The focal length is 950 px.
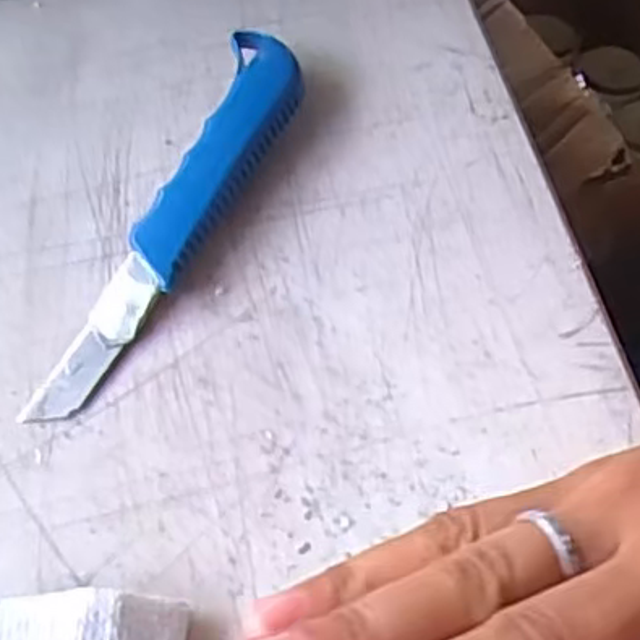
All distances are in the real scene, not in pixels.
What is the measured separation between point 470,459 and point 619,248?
245 millimetres

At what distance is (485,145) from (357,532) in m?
0.17

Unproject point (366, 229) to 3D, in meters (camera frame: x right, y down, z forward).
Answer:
(0.018, -0.035, 0.362)

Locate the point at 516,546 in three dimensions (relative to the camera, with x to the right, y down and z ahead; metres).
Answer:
(0.043, 0.048, 0.214)

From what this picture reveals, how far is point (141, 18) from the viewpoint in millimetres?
442

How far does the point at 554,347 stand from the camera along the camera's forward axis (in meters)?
0.33

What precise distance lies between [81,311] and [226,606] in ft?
0.40

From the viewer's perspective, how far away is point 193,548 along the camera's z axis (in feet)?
1.00

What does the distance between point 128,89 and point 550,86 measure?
25.7 centimetres

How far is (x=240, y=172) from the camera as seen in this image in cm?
36.5

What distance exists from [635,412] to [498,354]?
48 mm

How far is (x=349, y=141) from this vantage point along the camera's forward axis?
1.272 feet

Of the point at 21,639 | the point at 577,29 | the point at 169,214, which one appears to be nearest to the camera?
the point at 21,639

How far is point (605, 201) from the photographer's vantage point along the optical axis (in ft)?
1.58

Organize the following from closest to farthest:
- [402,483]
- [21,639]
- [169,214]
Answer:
[21,639]
[402,483]
[169,214]

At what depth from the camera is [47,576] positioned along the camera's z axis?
303mm

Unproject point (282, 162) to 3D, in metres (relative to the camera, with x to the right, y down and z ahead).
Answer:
(-0.015, -0.064, 0.385)

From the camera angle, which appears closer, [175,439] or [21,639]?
[21,639]

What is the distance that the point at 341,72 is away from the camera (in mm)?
410

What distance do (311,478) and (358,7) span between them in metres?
0.23

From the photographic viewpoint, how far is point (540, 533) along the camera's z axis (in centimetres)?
21.7

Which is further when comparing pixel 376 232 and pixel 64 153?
pixel 64 153
